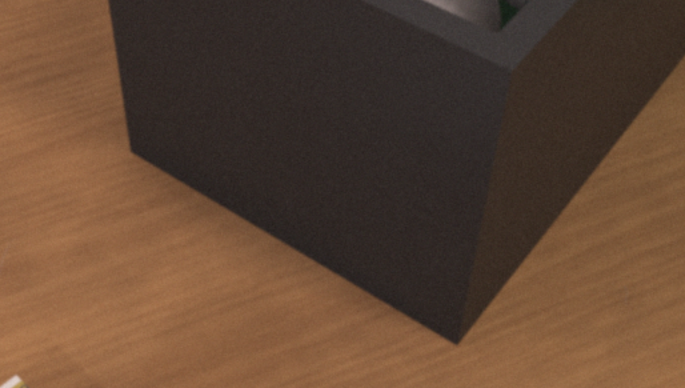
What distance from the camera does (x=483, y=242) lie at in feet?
1.579

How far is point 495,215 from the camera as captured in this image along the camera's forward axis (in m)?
0.477

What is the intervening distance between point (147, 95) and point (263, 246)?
92 mm

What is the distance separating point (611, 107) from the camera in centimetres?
56.6

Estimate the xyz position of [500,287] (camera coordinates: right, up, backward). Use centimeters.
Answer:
(7.4, -4.4, -54.9)

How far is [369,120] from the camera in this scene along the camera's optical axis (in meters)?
0.467

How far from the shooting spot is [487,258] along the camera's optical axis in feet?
1.640

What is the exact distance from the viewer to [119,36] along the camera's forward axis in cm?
53.9

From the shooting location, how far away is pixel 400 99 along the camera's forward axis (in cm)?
44.7

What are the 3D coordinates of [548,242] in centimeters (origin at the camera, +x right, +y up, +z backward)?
(10.1, -2.3, -57.3)

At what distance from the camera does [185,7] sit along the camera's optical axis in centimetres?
49.3

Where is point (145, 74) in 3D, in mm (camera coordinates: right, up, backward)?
(-93, 57, -546)

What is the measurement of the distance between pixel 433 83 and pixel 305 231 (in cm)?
14.1

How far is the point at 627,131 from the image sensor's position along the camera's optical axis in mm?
625
